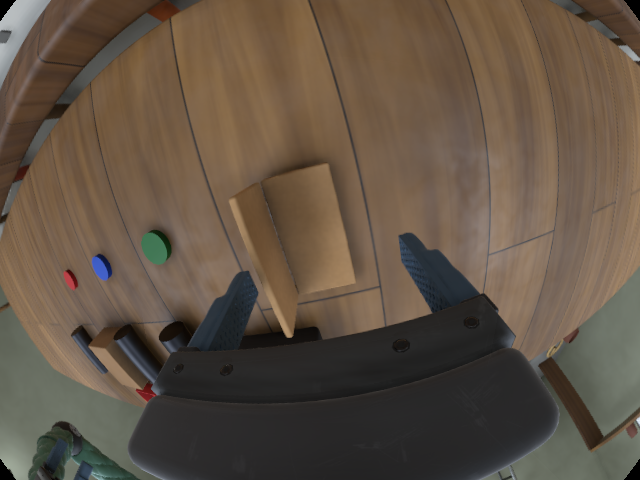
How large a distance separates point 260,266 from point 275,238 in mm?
51

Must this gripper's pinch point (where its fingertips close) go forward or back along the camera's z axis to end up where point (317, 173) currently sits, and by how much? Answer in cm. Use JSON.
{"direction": "forward", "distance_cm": 3.6}

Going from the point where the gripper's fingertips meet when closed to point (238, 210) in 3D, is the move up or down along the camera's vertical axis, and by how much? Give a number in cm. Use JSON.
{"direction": "up", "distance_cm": 3.6}

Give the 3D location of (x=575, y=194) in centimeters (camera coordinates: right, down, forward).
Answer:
(38.2, -6.8, 19.2)

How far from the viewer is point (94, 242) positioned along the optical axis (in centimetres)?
22.8

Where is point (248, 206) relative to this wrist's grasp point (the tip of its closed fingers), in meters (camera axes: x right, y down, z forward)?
(-0.052, -0.040, 0.002)

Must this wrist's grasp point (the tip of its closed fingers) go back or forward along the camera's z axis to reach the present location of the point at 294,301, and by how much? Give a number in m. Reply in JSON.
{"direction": "forward", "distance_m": 0.060}

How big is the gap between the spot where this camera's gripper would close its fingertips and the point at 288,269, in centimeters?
7.6

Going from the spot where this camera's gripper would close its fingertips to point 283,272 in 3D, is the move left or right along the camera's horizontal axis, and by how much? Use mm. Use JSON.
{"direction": "left", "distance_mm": 35}

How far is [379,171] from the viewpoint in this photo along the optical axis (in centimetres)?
19.8

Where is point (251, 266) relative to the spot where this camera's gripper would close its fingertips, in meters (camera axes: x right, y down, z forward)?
(-0.075, 0.010, 0.084)

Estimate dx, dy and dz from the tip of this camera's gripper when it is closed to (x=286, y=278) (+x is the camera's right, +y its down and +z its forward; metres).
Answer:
(-0.033, 0.017, 0.053)

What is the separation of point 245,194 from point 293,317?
11.1 centimetres

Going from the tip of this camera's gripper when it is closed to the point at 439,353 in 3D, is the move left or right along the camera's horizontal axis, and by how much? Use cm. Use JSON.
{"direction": "right", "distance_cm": 2.6}

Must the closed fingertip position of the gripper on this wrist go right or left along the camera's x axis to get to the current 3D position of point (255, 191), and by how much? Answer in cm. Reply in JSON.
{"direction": "left", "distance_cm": 5.3}

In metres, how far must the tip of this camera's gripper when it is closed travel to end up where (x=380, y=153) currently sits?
0.113

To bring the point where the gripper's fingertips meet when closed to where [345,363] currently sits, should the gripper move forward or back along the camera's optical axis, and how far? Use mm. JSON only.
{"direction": "back", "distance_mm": 98}

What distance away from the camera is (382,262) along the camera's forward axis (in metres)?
0.233

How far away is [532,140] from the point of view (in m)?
0.173

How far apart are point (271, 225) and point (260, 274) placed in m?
0.055
